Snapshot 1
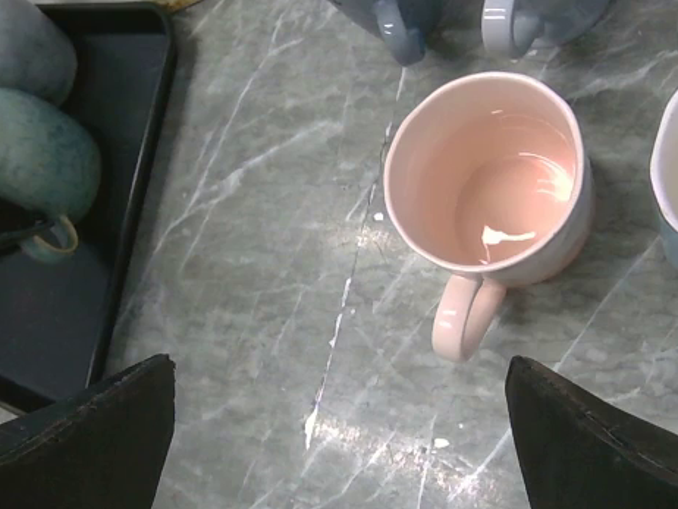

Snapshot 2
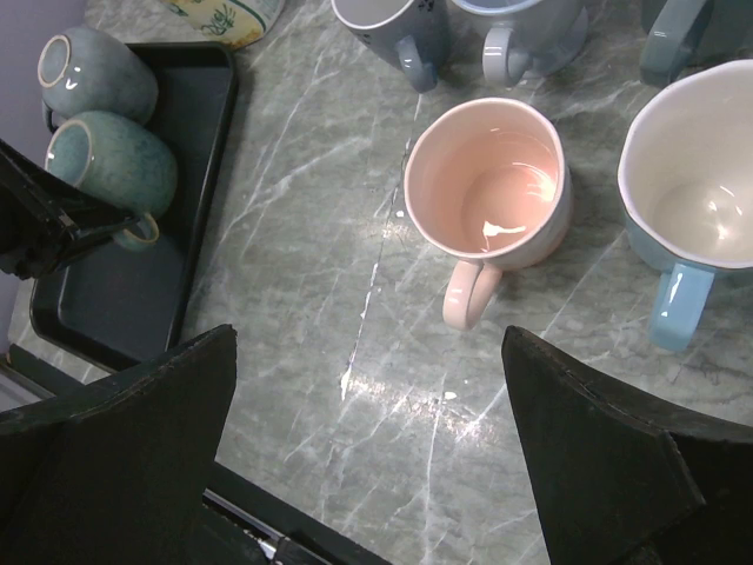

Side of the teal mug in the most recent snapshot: left.
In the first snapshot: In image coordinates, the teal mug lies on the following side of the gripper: left.
